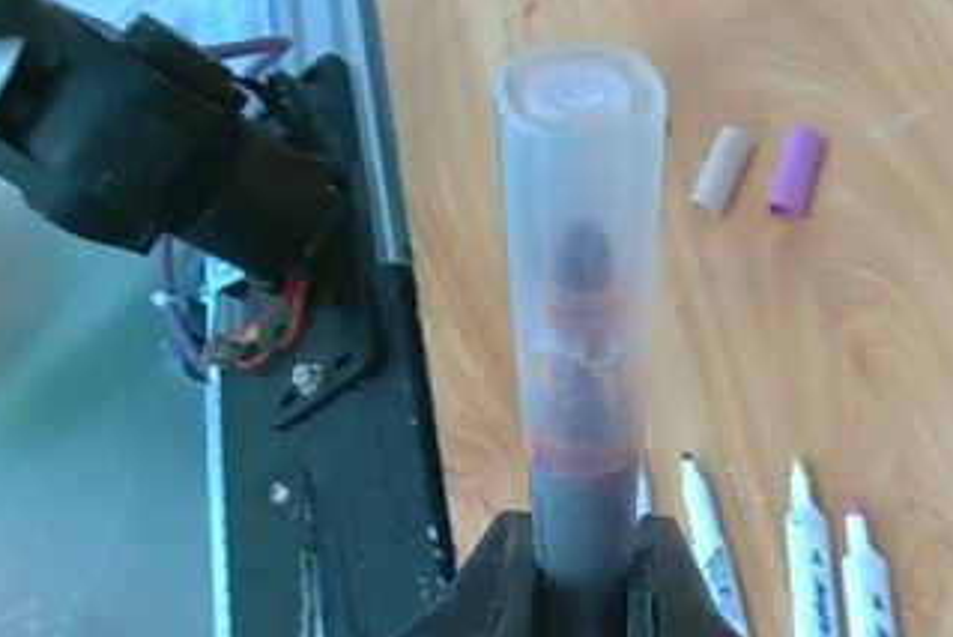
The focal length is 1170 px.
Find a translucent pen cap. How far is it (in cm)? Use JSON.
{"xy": [581, 109], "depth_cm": 8.3}
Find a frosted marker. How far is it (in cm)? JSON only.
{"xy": [867, 578], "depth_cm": 32.6}
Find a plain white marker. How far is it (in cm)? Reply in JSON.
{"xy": [808, 533], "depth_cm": 34.2}
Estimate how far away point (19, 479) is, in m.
0.654
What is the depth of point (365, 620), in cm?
45.0
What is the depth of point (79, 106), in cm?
43.4
